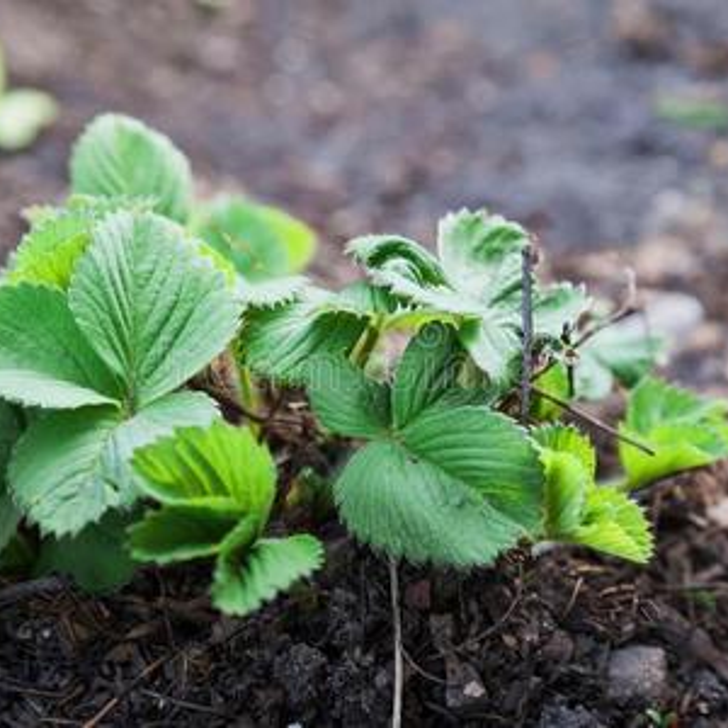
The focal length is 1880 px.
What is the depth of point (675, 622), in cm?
59.3
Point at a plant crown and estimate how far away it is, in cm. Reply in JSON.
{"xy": [287, 370], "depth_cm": 52.8}
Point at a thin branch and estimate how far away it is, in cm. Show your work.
Position in the image: (527, 328)
Edge pixels: (525, 421), (530, 243)
Size in the image = √((530 - 525)² + (421 - 243)²) = 178 px
True size ≈ 5.1 cm
Distance = focal length · true size / size in the image = 1880 · 5.1 / 178 = 53.9 cm
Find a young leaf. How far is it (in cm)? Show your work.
Position in the image: (433, 467)
Edge pixels: (316, 379), (508, 547)
Size in the image = √((508 - 316)² + (547 - 379)²) = 255 px
True size ≈ 7.0 cm
Distance = focal length · true size / size in the image = 1880 · 7.0 / 255 = 51.6 cm
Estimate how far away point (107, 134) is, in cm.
62.1
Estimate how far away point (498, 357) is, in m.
0.529
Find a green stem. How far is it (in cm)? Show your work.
Position in the image: (248, 391)
Edge pixels: (234, 355), (258, 433)
Size in the image = √((258 - 234)² + (433 - 355)²) = 82 px
True size ≈ 2.5 cm
Distance = focal length · true size / size in the image = 1880 · 2.5 / 82 = 57.3 cm
